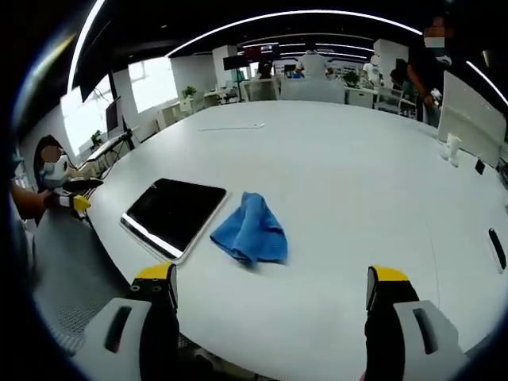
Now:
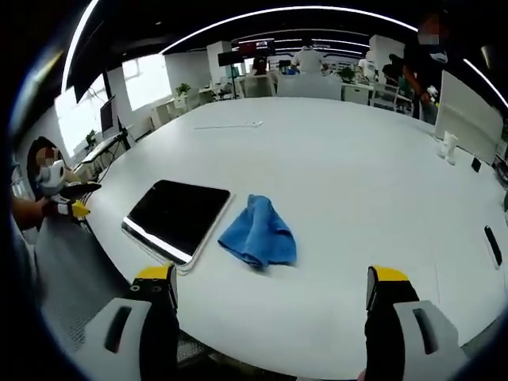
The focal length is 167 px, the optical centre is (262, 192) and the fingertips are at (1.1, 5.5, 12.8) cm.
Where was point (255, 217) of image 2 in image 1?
[246, 214]
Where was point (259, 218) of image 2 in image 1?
[251, 215]
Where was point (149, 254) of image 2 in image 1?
[145, 249]
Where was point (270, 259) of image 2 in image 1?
[259, 257]
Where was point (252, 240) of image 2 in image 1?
[242, 236]
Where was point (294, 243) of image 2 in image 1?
[285, 241]
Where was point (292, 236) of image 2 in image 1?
[284, 234]
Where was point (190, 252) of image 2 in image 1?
[182, 247]
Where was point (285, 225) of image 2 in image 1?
[277, 223]
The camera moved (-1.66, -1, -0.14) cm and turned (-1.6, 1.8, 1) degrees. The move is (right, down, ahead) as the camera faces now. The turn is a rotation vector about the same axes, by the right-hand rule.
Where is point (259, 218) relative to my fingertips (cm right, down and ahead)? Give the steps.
Match in image 1: (251, 215)
Lens distortion: small
Without the rotation = (251, 215) rotated by (1.6, -1.8, -1) degrees = (246, 211)
Shift in x = 246 - 259 = -13 px
Pixels from centre = 246 - 262 = -16 px
Depth = (focal length * move right - pixels from centre * move ahead) / shift = (167 * (-1.66) - (-16) * (-0.14)) / (-13) = (-277.22 - 2.24) / (-13) = -279.46 / (-13) = 21.5 cm
Right of the camera = (x - centre x) * depth / focal length = (259 - 262) * 21.5 / 167 = -0.4 cm
Down from the camera = (y - centre y) * depth / focal length = (218 - 192) * 21.5 / 167 = 3.3 cm
From the fingertips = (right, down, depth) - fingertips = (-0.4, 3.3, 21.5) - (1.1, 5.5, 12.8) = (-1.5, -2.2, 8.7) cm
Between the fingers? no
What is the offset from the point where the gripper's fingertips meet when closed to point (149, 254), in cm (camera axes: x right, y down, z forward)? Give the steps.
Match in image 1: (145, 249)
Lens distortion: too large to triangulate
Depth ≈ 20.9 cm
Right of the camera ≈ -17.9 cm
Down from the camera ≈ 9.8 cm
From the fingertips = (right, down, depth) - fingertips = (-17.9, 9.8, 20.9) - (1.1, 5.5, 12.8) = (-19.0, 4.3, 8.1) cm
Between the fingers? no
